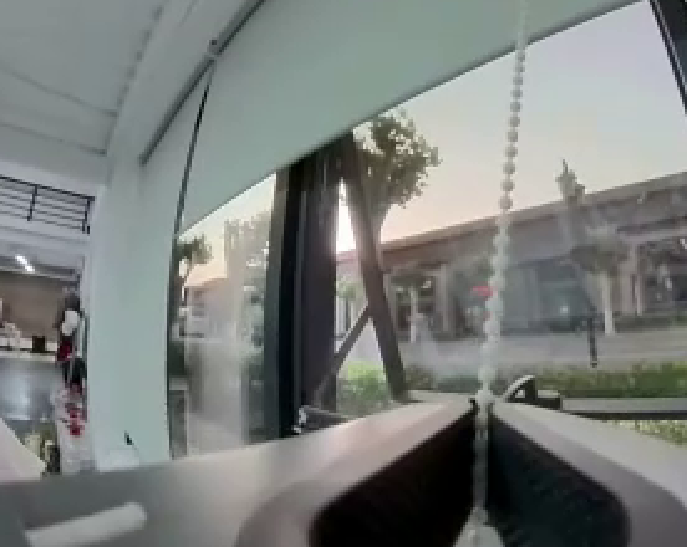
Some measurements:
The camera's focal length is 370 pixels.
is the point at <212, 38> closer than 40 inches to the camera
nope
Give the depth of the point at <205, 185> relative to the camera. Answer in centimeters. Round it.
The z-distance from the camera to the point at <205, 185> is 131 centimeters.
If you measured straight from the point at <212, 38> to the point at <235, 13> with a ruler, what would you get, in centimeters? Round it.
The distance of the point at <212, 38> from the point at <235, 13> is about 22 centimeters.
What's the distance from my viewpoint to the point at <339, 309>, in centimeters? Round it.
The camera sees the point at <339, 309> at a depth of 80 centimeters.
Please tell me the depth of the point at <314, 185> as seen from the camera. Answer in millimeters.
Seen from the camera, the point at <314, 185> lies at a depth of 880 millimeters.
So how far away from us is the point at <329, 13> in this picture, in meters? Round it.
The point at <329, 13> lies at roughly 0.84 meters from the camera.
